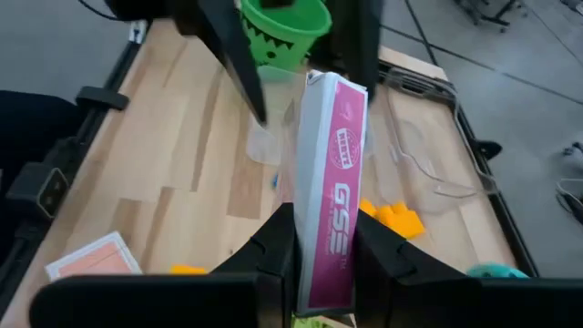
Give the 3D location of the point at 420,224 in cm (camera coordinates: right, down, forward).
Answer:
(20.7, 9.6, 47.3)

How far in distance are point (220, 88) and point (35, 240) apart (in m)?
0.339

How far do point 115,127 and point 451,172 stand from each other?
631 mm

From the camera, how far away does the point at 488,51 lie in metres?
3.810

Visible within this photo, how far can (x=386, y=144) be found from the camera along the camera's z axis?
1.983ft

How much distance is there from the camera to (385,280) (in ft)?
0.205

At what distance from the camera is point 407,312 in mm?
54

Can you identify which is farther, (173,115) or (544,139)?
(544,139)

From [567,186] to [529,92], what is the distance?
1475 mm

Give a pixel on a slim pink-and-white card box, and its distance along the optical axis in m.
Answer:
[330,173], 0.081 m

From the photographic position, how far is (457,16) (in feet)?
13.687

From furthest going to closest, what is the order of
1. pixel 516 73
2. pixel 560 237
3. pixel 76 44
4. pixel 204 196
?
1. pixel 516 73
2. pixel 560 237
3. pixel 76 44
4. pixel 204 196

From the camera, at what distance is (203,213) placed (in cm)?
38.8

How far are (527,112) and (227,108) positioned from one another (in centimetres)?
381.1

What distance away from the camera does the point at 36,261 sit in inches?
11.76

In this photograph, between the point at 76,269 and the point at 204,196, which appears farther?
the point at 204,196

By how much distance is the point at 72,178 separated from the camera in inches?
13.94

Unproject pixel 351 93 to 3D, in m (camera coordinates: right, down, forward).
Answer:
(0.018, -0.022, 0.090)
